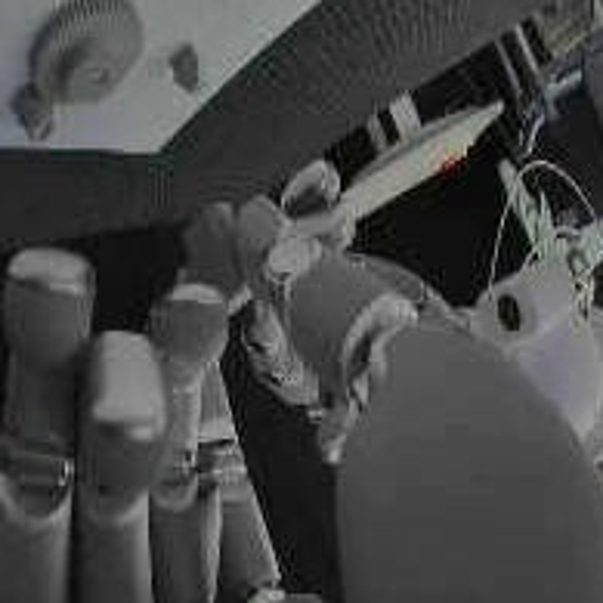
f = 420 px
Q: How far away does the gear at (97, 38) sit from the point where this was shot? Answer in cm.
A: Approx. 17.4cm.
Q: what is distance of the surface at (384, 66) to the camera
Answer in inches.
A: Approx. 19.5in.
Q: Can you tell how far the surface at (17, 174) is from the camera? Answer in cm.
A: Approx. 24.8cm.
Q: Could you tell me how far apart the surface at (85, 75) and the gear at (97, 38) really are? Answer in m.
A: Approx. 0.017m.
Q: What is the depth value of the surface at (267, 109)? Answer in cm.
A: Approx. 43.6cm.
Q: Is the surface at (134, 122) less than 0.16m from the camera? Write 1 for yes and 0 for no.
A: 0
